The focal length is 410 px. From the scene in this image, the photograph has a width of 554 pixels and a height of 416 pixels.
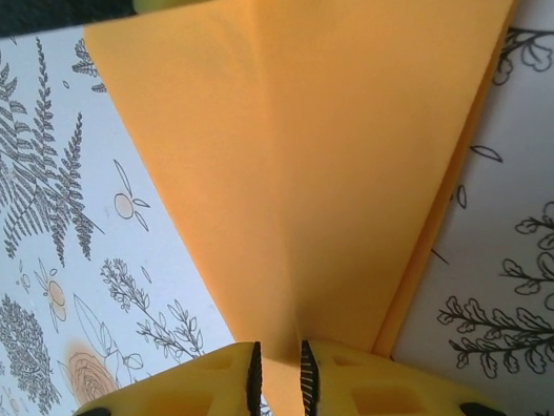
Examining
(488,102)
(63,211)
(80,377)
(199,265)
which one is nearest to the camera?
(488,102)

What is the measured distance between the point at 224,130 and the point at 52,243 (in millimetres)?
101

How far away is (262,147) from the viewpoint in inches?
3.37

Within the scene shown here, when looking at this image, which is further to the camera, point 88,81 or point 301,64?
point 88,81

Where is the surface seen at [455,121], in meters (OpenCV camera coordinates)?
(0.028, -0.014, 0.064)

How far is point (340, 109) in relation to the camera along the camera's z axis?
74mm

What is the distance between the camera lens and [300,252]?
0.285 ft

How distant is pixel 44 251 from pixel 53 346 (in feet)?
0.15

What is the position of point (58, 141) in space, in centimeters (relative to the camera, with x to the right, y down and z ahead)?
(-7.1, -2.2, 13.3)

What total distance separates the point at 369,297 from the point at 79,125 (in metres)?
0.10

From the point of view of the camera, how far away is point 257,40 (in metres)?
0.08

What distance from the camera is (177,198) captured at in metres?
0.11

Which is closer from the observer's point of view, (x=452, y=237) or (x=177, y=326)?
(x=452, y=237)

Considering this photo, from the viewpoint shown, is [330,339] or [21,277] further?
[21,277]

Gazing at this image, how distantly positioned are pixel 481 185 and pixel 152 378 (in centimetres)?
6.5

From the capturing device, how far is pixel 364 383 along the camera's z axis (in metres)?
0.07

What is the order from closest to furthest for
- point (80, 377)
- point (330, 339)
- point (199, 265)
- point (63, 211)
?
point (330, 339)
point (199, 265)
point (63, 211)
point (80, 377)

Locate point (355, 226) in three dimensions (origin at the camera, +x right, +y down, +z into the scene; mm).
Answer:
(15, 3, 79)

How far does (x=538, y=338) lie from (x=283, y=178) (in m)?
0.05

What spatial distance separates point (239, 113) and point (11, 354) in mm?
200

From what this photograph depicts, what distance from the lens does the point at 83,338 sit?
0.16 meters

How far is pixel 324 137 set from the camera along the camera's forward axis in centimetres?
7.7

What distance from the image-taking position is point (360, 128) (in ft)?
0.24
